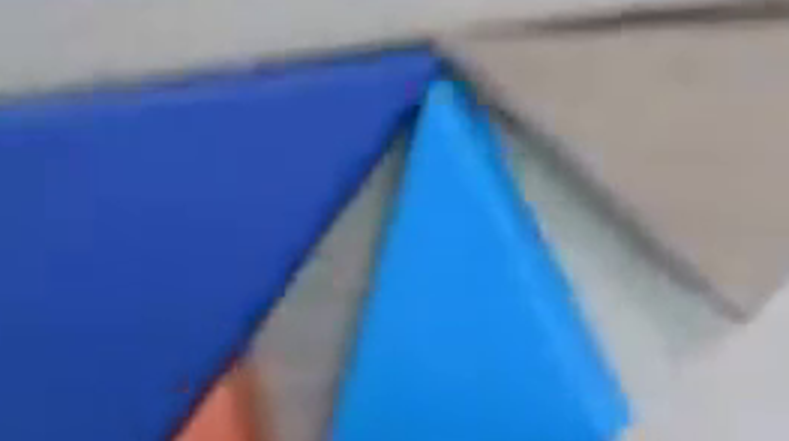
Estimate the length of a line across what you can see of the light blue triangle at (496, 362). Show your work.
True size ≈ 2.4 cm
Endpoints: (357, 322), (625, 399)
Size in the image = √((625 - 357)² + (399 - 322)²) = 279 px
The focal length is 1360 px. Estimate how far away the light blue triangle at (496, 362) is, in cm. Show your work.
Distance from the camera = focal length × true size / size in the image = 1360 × 2.4 / 279 = 11.7 cm
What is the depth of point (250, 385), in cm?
12.0
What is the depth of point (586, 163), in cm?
10.7
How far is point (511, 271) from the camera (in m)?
0.112
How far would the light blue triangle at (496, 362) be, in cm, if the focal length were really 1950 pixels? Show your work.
Distance from the camera = focal length × true size / size in the image = 1950 × 2.4 / 279 = 16.8 cm
